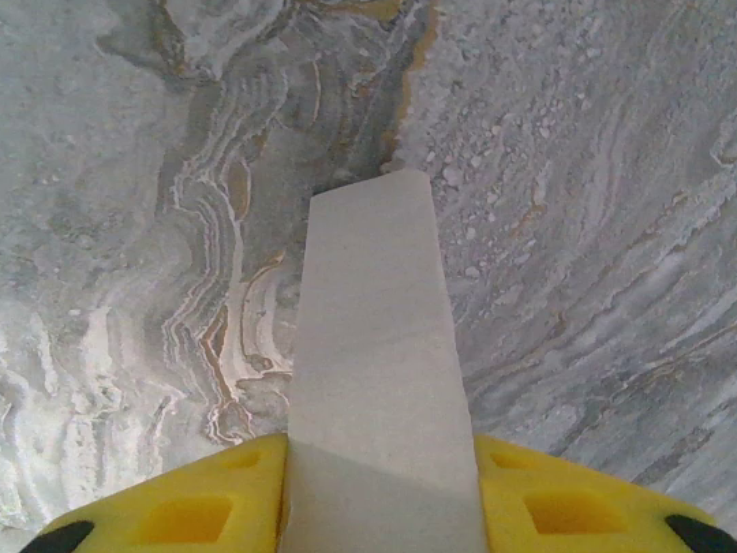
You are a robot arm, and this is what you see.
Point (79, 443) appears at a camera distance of 7.0 in.
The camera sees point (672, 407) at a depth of 10.8 in.
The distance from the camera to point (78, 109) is 4.3 in.
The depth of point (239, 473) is 3.0 in.
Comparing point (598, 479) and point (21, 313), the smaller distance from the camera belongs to point (598, 479).
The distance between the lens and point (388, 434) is 3.2 in.
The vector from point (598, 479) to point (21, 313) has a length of 5.5 in.
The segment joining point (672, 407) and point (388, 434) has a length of 9.8 in.
